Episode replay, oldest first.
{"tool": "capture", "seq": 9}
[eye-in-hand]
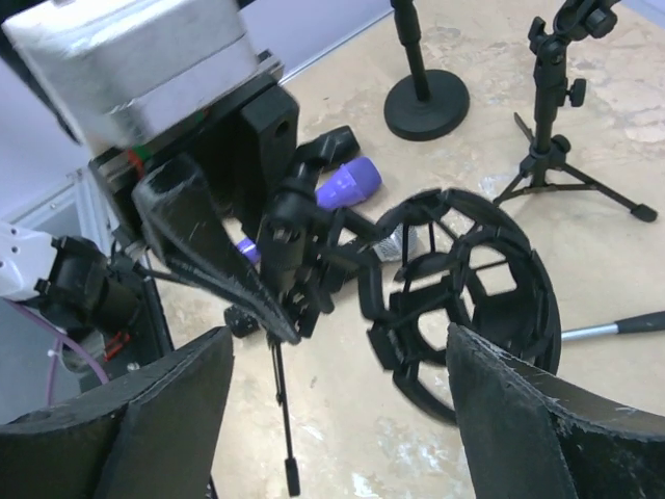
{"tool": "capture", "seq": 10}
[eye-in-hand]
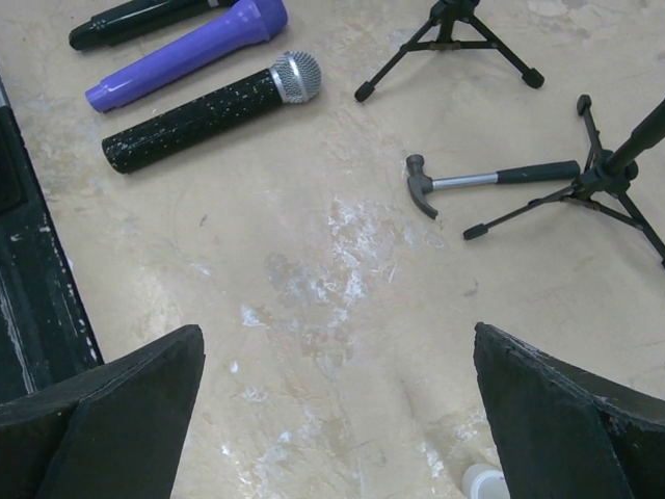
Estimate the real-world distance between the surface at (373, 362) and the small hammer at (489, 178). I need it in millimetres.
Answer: 208 mm
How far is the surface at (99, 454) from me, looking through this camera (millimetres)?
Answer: 83 mm
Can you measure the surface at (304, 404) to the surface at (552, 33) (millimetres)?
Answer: 470 mm
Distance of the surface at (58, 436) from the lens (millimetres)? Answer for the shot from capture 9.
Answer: 57 mm
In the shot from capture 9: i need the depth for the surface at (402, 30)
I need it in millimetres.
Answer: 479 mm
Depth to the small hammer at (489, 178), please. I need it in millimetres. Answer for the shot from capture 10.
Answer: 434 mm
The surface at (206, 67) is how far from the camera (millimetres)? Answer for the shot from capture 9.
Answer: 108 mm
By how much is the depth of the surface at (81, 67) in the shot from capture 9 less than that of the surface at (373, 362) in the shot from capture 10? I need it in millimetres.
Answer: 309 mm
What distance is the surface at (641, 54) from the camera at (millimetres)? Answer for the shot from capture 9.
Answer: 519 mm
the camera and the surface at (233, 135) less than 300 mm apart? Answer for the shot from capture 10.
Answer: no
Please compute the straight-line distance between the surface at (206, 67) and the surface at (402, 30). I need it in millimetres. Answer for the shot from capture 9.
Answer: 430 mm
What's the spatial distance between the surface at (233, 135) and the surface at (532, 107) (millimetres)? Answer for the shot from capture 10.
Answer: 316 mm
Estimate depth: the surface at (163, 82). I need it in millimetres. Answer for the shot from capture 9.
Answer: 103 mm
